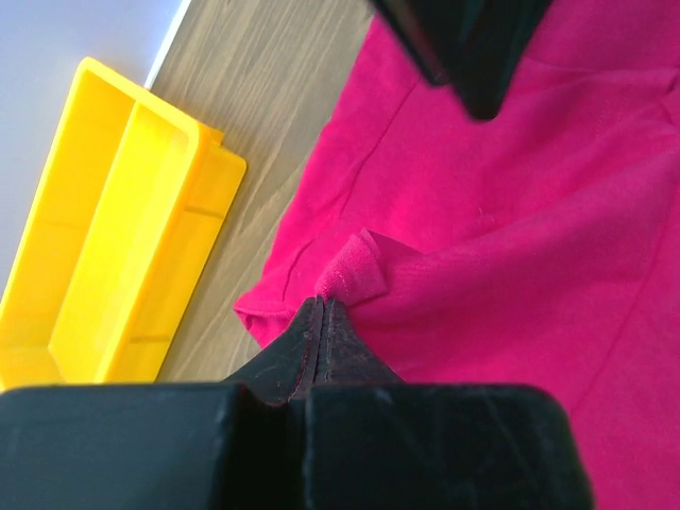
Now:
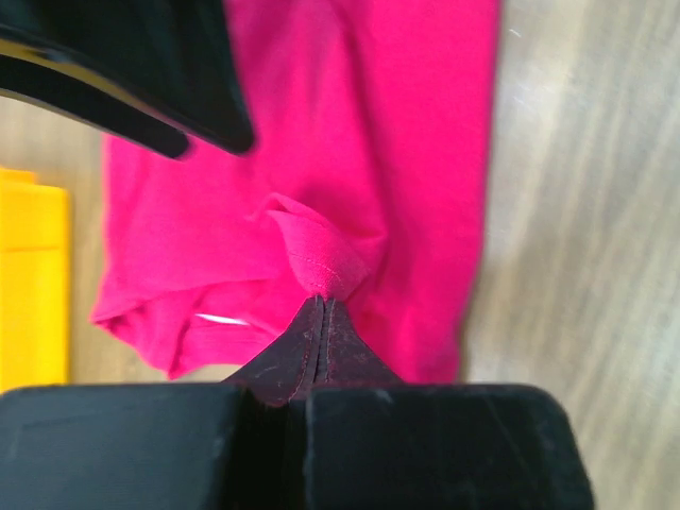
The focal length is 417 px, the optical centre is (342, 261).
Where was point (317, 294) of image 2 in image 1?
on the gripper
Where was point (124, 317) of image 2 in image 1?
[264, 317]
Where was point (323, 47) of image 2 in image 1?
[641, 174]
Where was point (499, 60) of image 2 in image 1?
out of view
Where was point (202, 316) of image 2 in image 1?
hidden
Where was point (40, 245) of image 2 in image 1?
[206, 210]
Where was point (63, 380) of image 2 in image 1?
[170, 336]
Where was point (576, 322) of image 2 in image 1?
out of view
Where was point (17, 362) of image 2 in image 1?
[145, 310]
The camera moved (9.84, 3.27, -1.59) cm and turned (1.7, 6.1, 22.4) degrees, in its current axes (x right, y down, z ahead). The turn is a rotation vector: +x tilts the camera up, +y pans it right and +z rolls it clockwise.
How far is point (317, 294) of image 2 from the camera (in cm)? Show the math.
Same point in image 1: it moves with the camera, so can't triangulate
Depth ≈ 14.8 cm
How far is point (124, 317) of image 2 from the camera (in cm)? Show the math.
Same point in image 1: (264, 317)
Lens distortion: small
Corrected for the turn = (264, 317) rotated by (-1.7, -6.1, -22.4) degrees = (248, 366)
Disparity in x = 248 - 124 = 124 px
Pixels from centre = 248 - 342 = -94 px
Depth = (focal length * move right - pixels from centre * move ahead) / disparity = (417 * 9.84 - (-94) * (-1.59)) / 124 = (4103.28 - 149.46) / 124 = 3953.82 / 124 = 31.9 cm
